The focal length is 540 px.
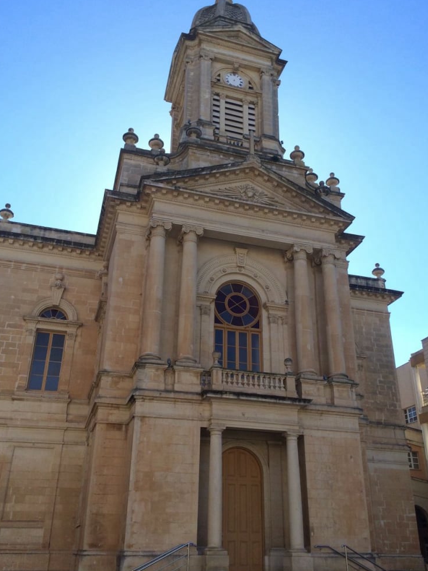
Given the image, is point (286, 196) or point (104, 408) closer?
point (104, 408)

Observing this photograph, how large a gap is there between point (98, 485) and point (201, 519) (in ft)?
10.1

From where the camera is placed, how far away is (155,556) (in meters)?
13.7

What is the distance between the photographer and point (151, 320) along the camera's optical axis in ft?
54.5

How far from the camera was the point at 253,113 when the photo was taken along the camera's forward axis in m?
25.8

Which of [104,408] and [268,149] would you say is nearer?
[104,408]

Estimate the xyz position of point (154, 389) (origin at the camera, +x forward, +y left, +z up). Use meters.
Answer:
(15.44, 1.70, -2.97)

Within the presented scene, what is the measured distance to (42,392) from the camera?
64.2 feet

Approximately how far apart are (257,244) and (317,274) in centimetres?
256

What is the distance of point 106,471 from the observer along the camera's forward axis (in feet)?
50.4

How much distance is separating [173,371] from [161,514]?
12.9ft

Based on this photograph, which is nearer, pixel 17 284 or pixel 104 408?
pixel 104 408

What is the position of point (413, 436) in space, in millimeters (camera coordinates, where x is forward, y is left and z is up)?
(35475, -13200, -10024)

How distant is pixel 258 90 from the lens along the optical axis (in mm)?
26290

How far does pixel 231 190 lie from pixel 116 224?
431 cm

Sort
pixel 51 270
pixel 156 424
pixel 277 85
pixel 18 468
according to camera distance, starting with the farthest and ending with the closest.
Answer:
pixel 277 85 → pixel 51 270 → pixel 18 468 → pixel 156 424

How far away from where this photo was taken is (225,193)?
767 inches

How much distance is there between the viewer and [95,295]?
855 inches

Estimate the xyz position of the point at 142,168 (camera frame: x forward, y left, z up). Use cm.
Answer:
(2046, 270, 438)

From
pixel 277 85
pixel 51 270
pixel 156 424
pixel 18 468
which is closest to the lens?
pixel 156 424

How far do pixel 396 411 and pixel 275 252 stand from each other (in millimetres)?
9509

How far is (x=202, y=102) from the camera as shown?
24.4 m

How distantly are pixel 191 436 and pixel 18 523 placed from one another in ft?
22.9
